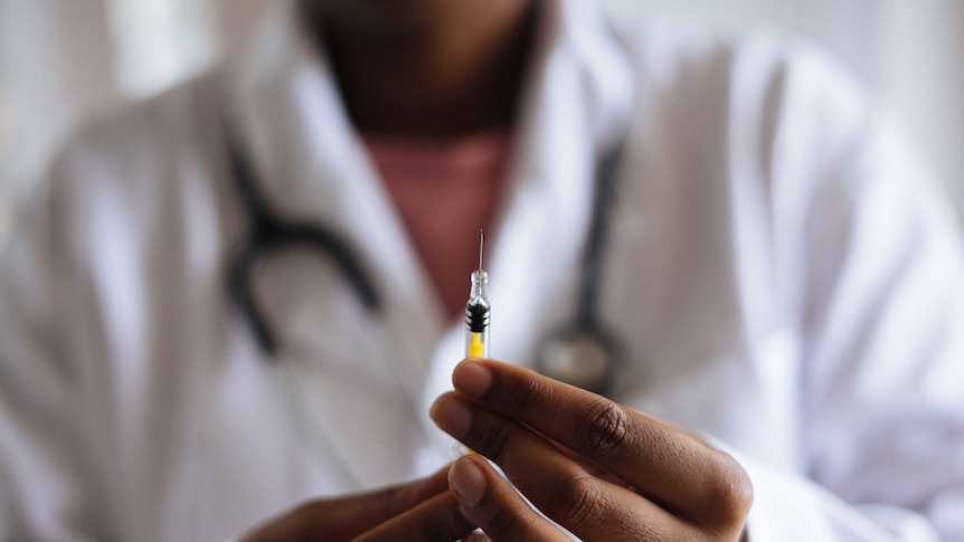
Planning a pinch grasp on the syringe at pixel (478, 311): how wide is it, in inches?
0.3 in.

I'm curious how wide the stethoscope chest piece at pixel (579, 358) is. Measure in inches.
1.6 in.

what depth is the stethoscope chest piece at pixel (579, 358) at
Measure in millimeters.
588 mm.

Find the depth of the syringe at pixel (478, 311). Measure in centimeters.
38.4 cm.

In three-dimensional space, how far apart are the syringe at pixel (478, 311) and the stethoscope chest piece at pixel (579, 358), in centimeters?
21.3 cm.

